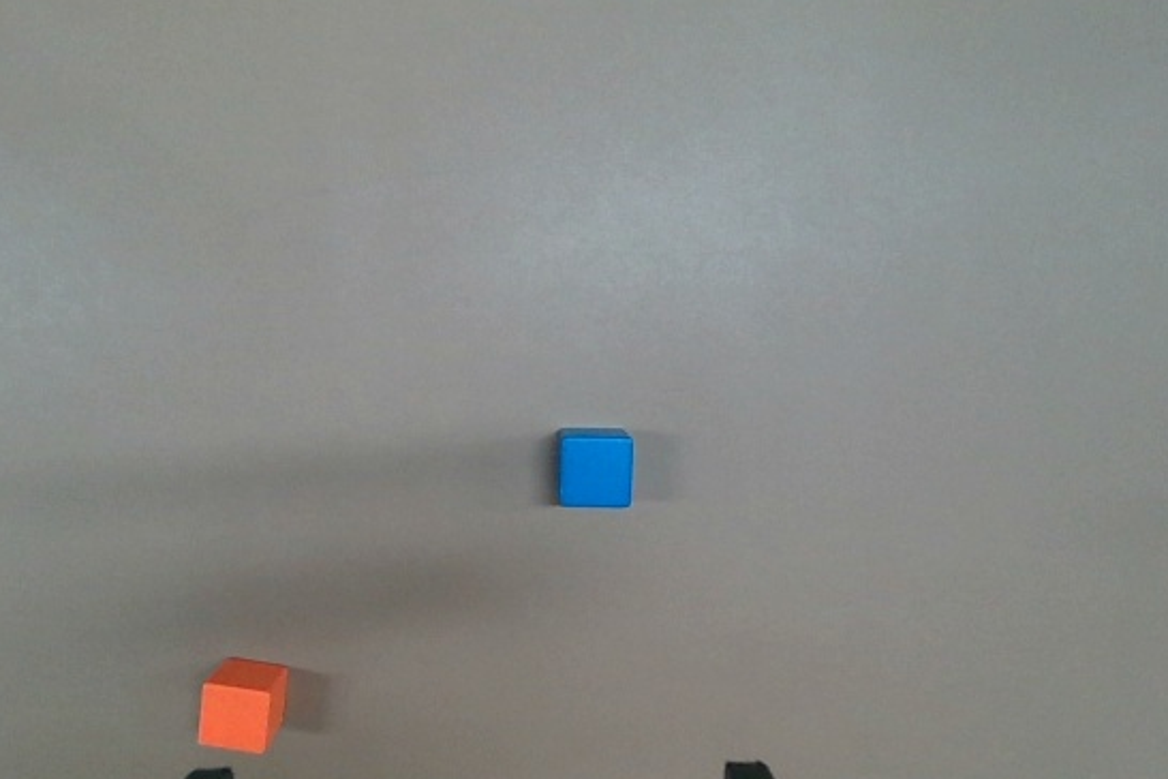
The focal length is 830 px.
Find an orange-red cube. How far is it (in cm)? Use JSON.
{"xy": [247, 692], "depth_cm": 60.0}
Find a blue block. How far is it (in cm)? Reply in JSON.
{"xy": [595, 456], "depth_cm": 56.6}
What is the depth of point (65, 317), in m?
0.596
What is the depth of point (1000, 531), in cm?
62.6
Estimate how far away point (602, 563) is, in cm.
63.1
